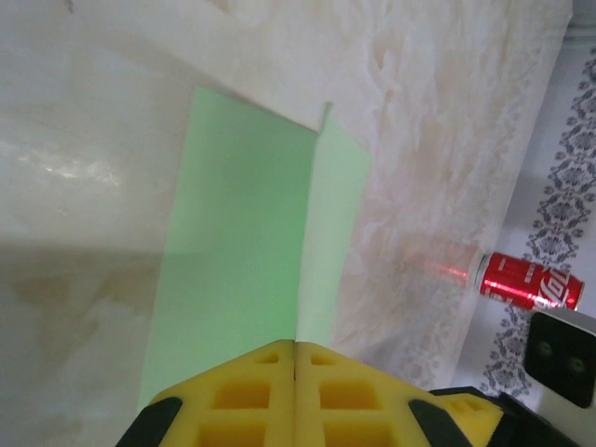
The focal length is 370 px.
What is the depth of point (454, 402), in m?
0.206
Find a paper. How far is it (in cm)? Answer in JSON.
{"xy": [235, 267], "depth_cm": 11.7}
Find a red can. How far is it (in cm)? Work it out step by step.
Position in the image: (520, 283)
Opposite edges: (522, 307), (534, 264)
Apparent size = √((534 − 522)² + (307 − 264)²) = 45 px
Real size ≈ 6.0 cm
Depth = focal length × real size ÷ apparent size = 370 × 6.0 ÷ 45 = 49.3 cm
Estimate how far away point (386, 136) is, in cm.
17.7
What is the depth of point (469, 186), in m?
0.338
